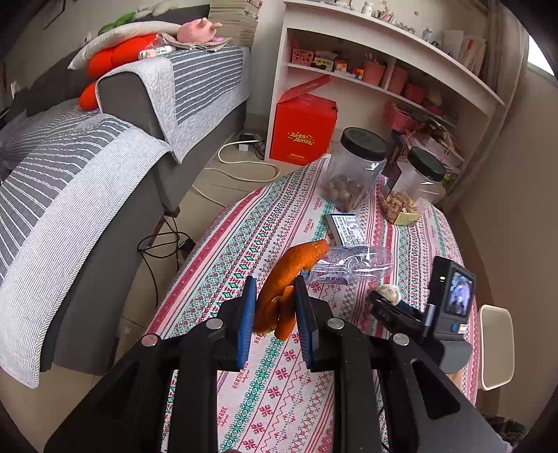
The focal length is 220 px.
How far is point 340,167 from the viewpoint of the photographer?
1.244 ft

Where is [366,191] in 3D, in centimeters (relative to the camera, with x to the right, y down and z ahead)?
(19.0, -8.0, 41.2)

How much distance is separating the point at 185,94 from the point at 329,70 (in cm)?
71.0

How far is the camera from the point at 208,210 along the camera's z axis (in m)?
0.75

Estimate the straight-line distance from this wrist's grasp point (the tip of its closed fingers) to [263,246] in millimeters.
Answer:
237

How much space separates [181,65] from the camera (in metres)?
0.41

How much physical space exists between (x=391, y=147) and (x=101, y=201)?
53.35 inches

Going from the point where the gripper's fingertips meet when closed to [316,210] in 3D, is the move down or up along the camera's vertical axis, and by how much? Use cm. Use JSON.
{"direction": "up", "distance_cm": 7.7}

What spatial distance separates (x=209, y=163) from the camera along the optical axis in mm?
909

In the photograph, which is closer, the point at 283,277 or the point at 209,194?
the point at 283,277

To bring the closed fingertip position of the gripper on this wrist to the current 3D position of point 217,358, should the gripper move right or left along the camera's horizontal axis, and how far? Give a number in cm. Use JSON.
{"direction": "left", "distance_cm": 1.9}

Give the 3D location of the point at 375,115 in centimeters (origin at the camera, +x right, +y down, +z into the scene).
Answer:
(59.7, -68.3, 103.4)

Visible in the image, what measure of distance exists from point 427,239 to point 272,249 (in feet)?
1.25

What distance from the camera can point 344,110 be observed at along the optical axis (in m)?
1.07

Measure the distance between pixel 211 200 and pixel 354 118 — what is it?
953 mm

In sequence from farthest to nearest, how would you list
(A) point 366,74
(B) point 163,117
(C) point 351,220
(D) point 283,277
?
(A) point 366,74 → (B) point 163,117 → (C) point 351,220 → (D) point 283,277

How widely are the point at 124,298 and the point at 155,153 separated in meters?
0.39

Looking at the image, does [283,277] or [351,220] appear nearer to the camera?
[283,277]

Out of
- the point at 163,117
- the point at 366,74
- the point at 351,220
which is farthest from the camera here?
the point at 366,74

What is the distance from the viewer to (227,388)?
216 mm

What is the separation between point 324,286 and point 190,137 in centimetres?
59.6

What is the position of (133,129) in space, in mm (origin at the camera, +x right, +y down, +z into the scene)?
(-327, -235, 375)

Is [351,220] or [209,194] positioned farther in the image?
[209,194]

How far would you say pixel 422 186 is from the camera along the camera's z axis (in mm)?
354

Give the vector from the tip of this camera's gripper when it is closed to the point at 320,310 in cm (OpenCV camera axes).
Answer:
(2.0, -0.1, -4.5)

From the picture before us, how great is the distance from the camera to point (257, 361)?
0.807 ft

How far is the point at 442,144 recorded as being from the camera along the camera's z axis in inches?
27.71
